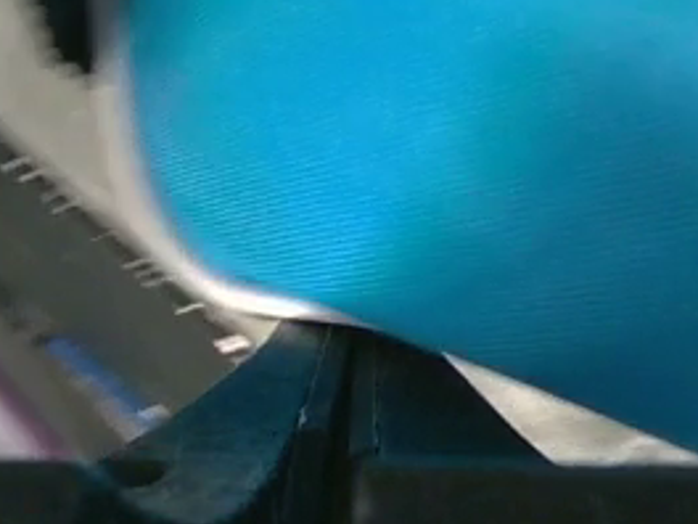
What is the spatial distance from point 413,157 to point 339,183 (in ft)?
0.034

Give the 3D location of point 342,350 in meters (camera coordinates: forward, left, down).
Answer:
(0.107, 0.001, 0.009)

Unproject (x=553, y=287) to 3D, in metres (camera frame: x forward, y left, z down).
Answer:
(0.116, -0.023, 0.003)

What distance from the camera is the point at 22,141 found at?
0.757 feet

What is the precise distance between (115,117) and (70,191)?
36 millimetres

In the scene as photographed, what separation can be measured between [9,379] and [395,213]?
0.232m

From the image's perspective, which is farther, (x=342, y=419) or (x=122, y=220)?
(x=122, y=220)

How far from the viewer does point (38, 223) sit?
249 millimetres

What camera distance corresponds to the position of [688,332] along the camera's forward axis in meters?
0.113

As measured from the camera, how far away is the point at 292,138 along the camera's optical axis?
0.123m

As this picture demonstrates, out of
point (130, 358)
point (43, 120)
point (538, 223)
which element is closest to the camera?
point (538, 223)

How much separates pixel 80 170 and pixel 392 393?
14.7 cm

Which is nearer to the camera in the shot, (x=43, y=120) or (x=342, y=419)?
(x=342, y=419)

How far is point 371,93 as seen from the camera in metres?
0.116

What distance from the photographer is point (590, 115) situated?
0.351ft

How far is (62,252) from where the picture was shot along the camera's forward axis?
25.0 centimetres

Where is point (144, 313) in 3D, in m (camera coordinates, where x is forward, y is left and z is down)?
(0.244, 0.047, 0.011)

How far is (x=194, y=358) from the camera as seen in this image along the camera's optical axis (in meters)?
0.243

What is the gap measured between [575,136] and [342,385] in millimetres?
36

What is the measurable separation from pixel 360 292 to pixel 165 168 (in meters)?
0.030

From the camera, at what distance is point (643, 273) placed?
11.2cm

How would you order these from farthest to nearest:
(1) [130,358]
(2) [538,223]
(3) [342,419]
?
1. (1) [130,358]
2. (2) [538,223]
3. (3) [342,419]

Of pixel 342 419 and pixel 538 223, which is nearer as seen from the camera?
pixel 342 419
